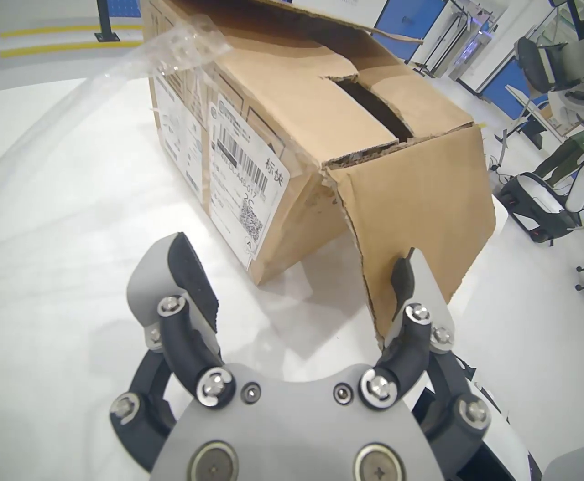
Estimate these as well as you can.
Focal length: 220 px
Estimate how far from the lens the spot at pixel (436, 69) is. In m, please. Just the number. 3.76
The spot at pixel (177, 125) and the spot at pixel (392, 9): which of them is farther from the lens? spot at pixel (392, 9)
Along the viewing direction, how far away is the spot at pixel (517, 283)? In m, please. Just the number. 1.63
please estimate depth for the spot at pixel (268, 341)
In m, please. Just the number. 0.20
If you measured from the camera, would the spot at pixel (220, 222) or the spot at pixel (501, 265) be closer? spot at pixel (220, 222)
Can you estimate how far the spot at pixel (220, 222) is from the spot at pixel (501, 265)? In m, please. Just the number. 2.27
